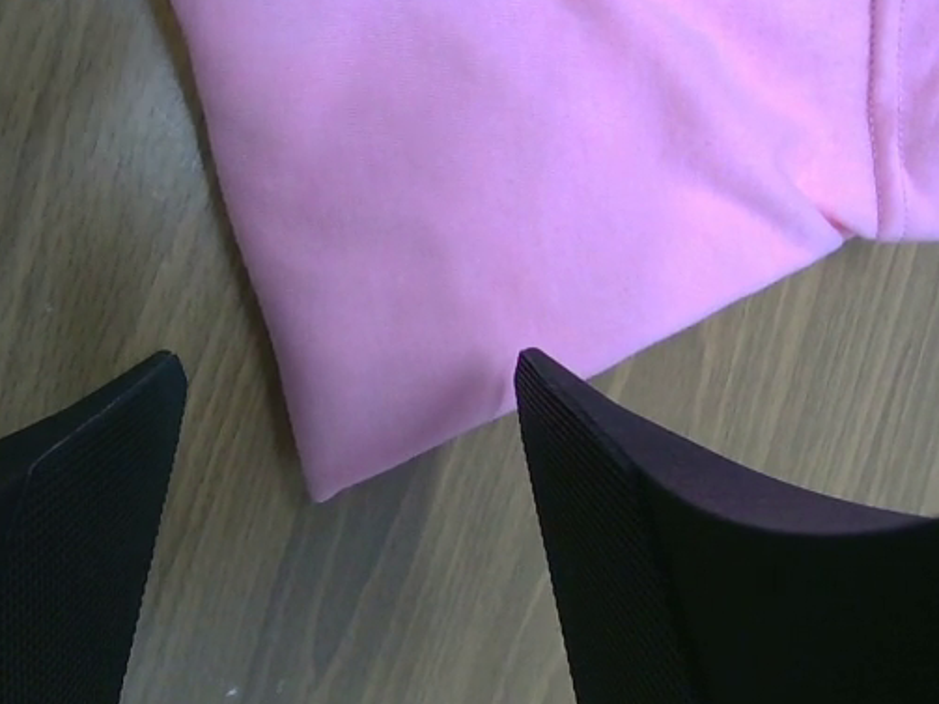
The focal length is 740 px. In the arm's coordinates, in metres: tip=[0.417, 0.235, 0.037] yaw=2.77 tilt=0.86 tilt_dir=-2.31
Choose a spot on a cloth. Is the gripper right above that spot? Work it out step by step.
Cloth: pixel (551, 84)
Spot straight below the gripper: (318, 353)
Offset right in the picture ≈ 0.060 m
Offset up in the picture ≈ 0.062 m
Picture right, in the arm's axes = (cos(yaw), sin(yaw)) = (cos(2.77), sin(2.77)) = (-0.932, 0.363)
Picture up, in the arm's axes = (-sin(yaw), cos(yaw)) = (-0.363, -0.932)
Move = offset right × picture right + offset up × picture up = 0.060 × (-0.932, 0.363) + 0.062 × (-0.363, -0.932) = (-0.078, -0.036) m
Goal = tip + move = (0.417, 0.235) + (-0.078, -0.036) = (0.339, 0.199) m
Distance to move = √((-0.078)² + (-0.036)²) = 0.086 m
Lined up (within 0.02 m)? 0.086 ≥ 0.02, so no
